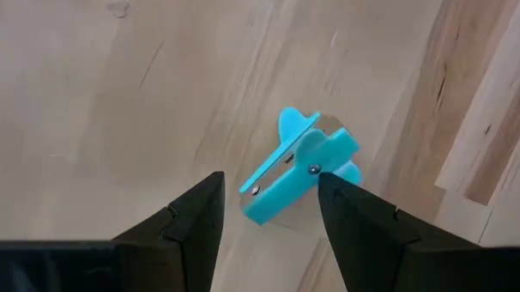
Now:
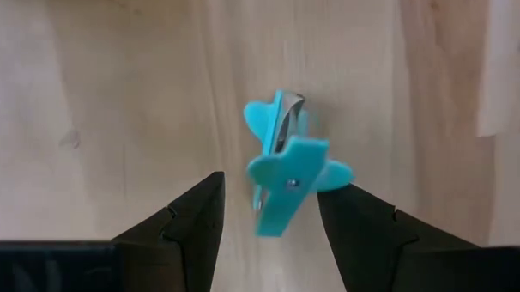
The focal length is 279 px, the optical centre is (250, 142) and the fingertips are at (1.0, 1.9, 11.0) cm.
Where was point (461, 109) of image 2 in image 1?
[432, 157]
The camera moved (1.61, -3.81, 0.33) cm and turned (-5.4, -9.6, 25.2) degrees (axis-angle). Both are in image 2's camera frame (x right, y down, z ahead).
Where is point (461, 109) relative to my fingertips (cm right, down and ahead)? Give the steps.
In image 1: (432, 157)
Lens distortion: small
Without the rotation = (432, 157) rotated by (5.4, 9.6, -25.2) degrees = (490, 29)
Disparity in y = 29 − 109 = -80 px
Pixels from centre = 29 − 142 = -113 px
Depth = (focal length × move down − pixels from centre × move ahead) ÷ disparity = (279 × (-3.81) − (-113) × 0.33) ÷ (-80) = (-1062.99 − (-37.29)) ÷ (-80) = -1025.7 ÷ (-80) = 12.8 cm
Right of the camera = (x − centre x) × depth ÷ focal length = (461 − 250) × 12.8 ÷ 279 = 9.7 cm
Down from the camera = (y − centre y) × depth ÷ focal length = (109 − 142) × 12.8 ÷ 279 = -1.5 cm
From the fingertips = (right, down, depth) − fingertips = (9.7, -1.5, 12.8) − (1.0, 1.9, 11.0) = (8.7, -3.4, 1.8) cm
Between the fingers? no
